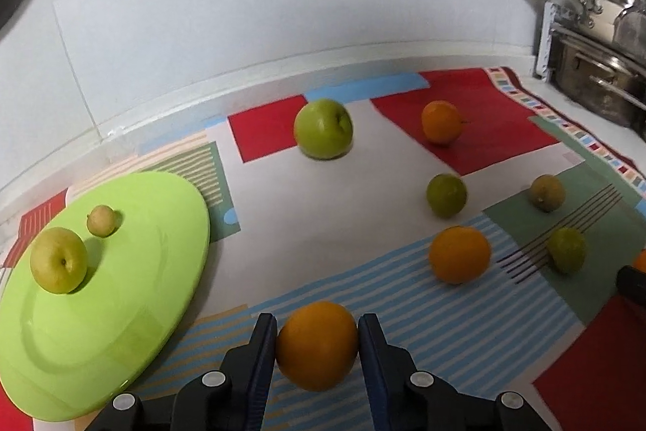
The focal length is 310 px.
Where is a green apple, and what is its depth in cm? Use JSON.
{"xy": [323, 128], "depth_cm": 22.4}
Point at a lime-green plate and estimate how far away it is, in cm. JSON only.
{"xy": [120, 304], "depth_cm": 16.5}
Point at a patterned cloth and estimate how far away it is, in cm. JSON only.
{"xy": [270, 184], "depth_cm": 23.5}
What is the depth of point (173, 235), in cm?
19.1
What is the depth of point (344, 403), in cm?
12.4
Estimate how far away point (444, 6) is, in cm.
30.6
